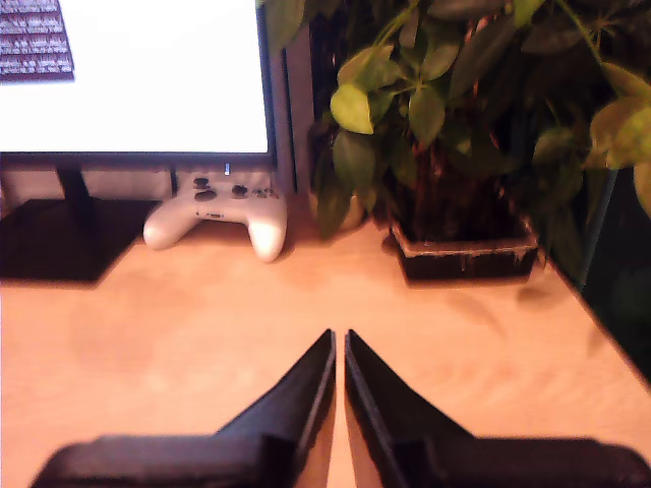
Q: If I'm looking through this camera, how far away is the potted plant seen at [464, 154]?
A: Close to 376 mm.
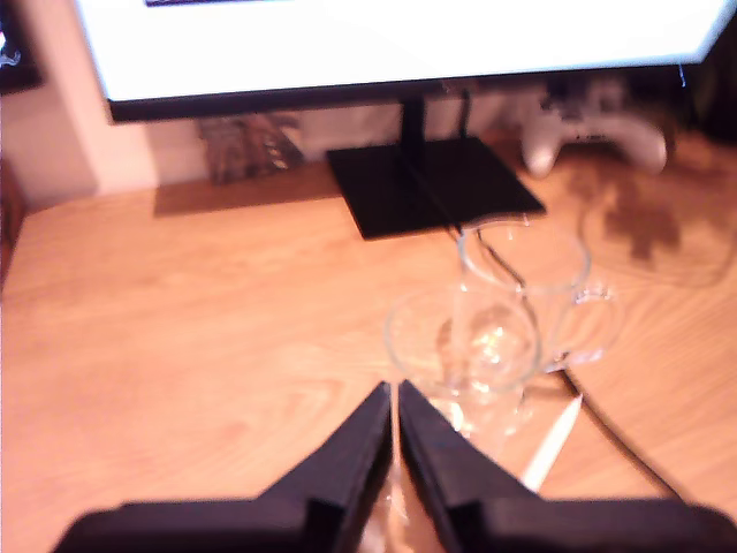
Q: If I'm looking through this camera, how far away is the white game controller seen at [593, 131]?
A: Close to 568 mm.
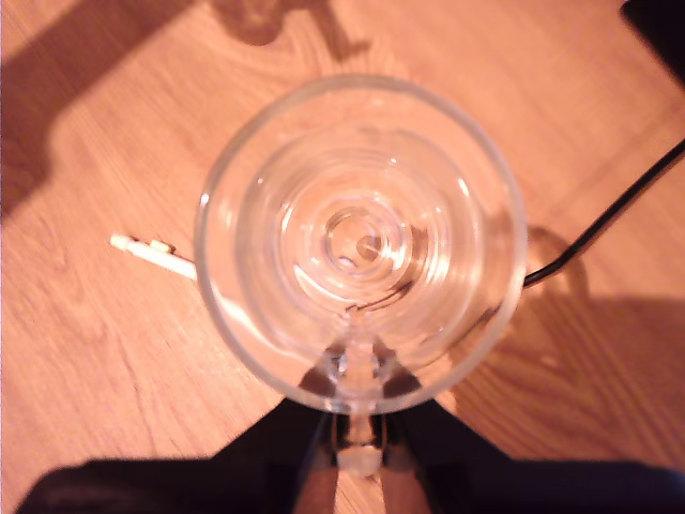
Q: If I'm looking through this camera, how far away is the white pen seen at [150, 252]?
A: Close to 264 mm.
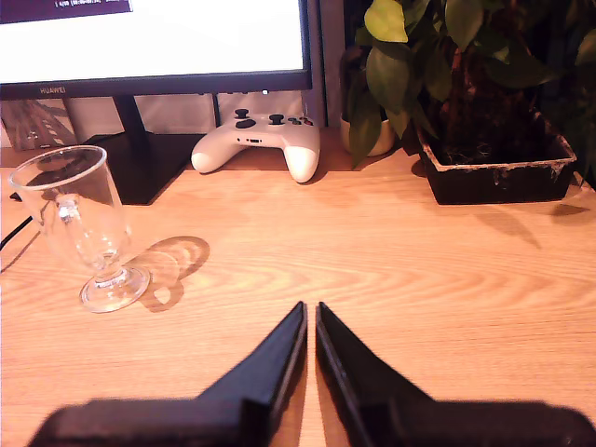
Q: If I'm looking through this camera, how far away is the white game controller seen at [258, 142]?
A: Close to 487 mm.
